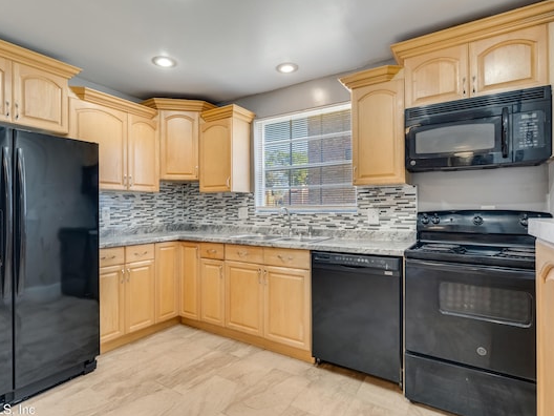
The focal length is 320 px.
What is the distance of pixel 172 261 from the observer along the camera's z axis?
10.1ft

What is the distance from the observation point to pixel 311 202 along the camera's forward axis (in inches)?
126

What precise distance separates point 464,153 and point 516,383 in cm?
130

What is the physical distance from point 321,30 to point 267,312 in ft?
7.04

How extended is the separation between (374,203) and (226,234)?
1.48 meters

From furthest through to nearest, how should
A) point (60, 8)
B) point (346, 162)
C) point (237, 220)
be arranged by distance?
point (237, 220) > point (346, 162) > point (60, 8)

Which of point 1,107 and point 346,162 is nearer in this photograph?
point 1,107

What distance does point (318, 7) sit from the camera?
6.39ft

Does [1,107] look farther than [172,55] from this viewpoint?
No

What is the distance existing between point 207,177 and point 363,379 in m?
2.30

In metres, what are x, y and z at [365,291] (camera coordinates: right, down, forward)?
(0.59, 0.56, 2.20)

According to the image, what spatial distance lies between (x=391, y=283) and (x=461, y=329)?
43 centimetres

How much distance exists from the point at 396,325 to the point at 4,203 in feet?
8.18

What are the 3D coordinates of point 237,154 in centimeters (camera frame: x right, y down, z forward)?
(-41, -55, 330)

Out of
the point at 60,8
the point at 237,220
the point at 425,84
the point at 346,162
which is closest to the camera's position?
the point at 60,8

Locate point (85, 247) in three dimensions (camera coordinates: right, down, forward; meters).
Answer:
(-1.36, 0.28, 2.18)

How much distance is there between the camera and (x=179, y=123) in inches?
132

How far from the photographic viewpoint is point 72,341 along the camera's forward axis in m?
2.11

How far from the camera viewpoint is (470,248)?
2133 millimetres

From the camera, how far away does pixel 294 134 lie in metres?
3.30

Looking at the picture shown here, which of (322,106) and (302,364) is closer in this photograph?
(302,364)

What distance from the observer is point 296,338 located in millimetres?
2503

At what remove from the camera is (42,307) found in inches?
76.5
